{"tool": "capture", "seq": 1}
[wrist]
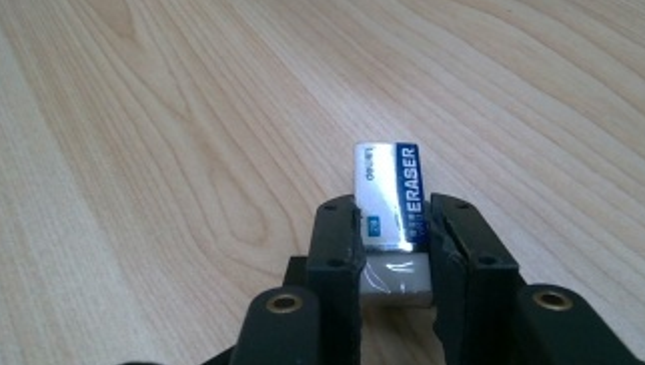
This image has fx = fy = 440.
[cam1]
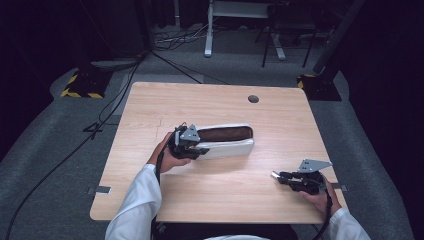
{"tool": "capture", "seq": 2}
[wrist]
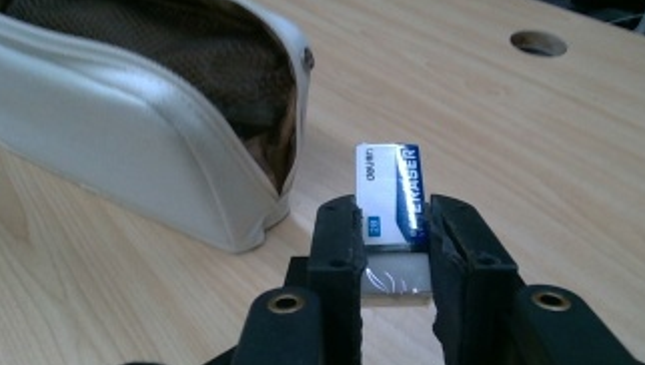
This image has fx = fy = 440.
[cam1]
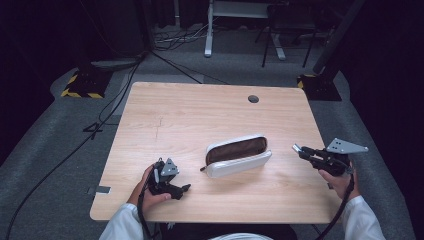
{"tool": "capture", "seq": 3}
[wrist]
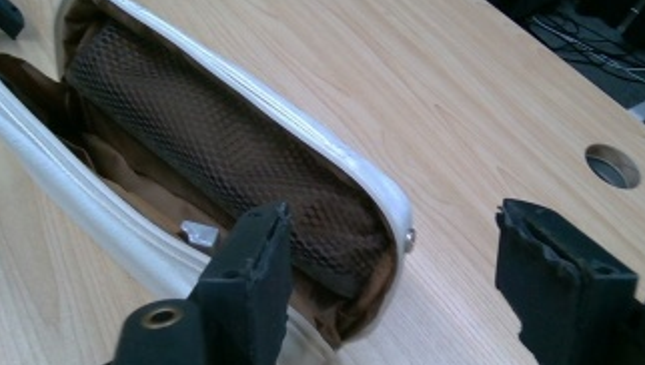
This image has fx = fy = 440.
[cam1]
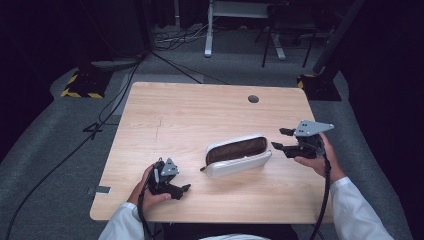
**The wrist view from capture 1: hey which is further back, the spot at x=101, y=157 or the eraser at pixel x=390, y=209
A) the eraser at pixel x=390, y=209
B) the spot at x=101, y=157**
B

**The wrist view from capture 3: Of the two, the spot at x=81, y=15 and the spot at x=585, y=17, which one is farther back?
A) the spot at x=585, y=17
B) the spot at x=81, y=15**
A

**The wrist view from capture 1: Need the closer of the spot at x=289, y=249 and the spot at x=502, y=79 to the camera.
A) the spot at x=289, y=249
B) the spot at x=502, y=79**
A

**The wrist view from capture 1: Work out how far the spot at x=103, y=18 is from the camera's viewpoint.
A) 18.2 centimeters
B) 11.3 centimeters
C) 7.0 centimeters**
A

